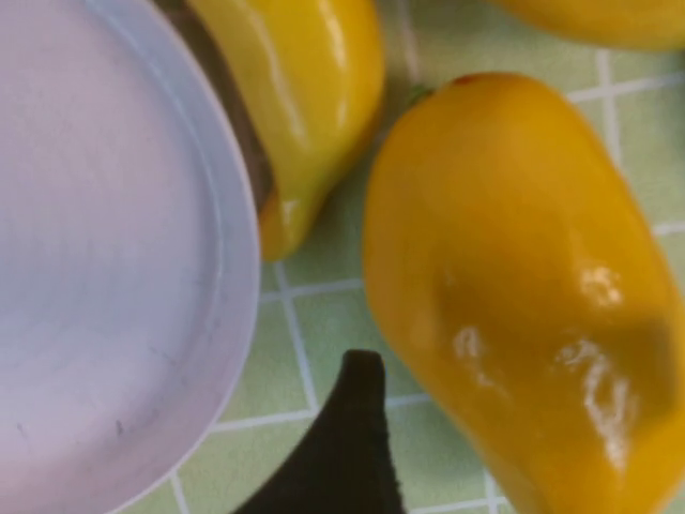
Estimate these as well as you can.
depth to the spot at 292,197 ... 16 cm
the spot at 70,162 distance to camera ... 17 cm
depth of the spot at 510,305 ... 13 cm
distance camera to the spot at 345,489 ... 7 cm
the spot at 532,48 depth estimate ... 16 cm
